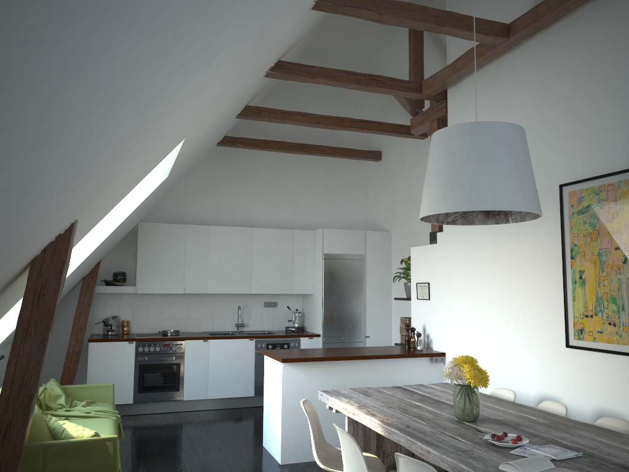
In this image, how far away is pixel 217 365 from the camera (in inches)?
271

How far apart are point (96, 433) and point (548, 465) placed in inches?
102

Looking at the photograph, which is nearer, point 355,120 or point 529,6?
point 529,6

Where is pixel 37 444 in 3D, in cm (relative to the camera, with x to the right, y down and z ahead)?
(-164, 123, 323)

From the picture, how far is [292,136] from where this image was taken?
830 cm

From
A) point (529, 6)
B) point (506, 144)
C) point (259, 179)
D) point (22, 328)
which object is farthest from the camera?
point (259, 179)

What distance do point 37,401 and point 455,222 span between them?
12.2 ft

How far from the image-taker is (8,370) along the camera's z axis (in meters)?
2.52

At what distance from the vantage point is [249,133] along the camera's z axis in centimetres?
808

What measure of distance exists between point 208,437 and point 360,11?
14.1 ft

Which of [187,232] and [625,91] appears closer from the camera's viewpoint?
[625,91]

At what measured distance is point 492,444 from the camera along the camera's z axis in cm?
265

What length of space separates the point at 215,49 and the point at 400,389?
287 cm

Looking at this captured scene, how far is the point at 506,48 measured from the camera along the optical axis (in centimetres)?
444

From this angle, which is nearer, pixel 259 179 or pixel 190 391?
pixel 190 391

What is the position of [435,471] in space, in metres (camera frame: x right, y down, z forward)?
(0.51, 0.99, 2.29)

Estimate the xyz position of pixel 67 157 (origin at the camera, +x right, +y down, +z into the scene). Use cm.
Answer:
(-76, -24, 167)

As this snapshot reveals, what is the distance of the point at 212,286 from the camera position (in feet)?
23.7

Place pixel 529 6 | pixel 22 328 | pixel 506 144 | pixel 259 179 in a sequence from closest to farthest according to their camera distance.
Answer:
pixel 22 328, pixel 506 144, pixel 529 6, pixel 259 179

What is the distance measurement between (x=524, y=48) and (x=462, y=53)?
36.0 inches

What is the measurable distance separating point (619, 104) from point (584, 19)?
746mm

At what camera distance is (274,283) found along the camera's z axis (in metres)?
7.53

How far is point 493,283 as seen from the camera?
15.5ft
